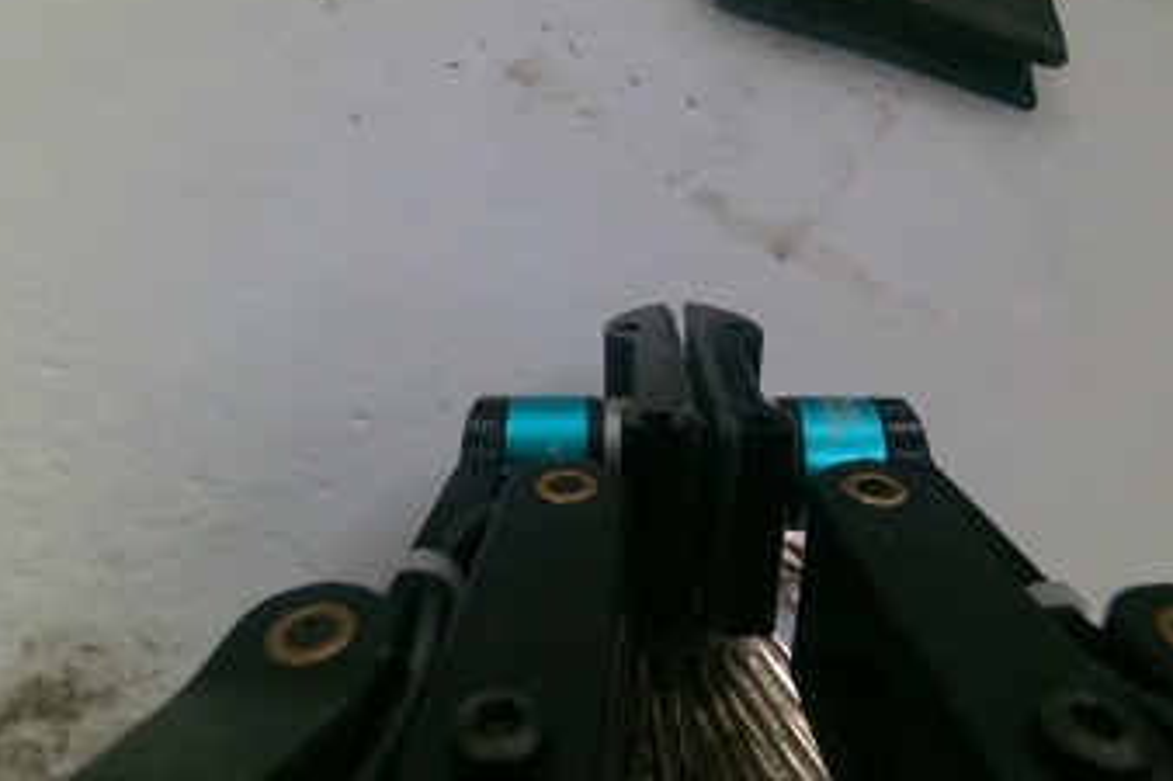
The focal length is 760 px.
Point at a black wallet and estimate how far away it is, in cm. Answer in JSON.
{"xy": [945, 8], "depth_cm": 18.7}
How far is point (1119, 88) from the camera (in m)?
0.221
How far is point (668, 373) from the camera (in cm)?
9.1
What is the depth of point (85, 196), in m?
0.129
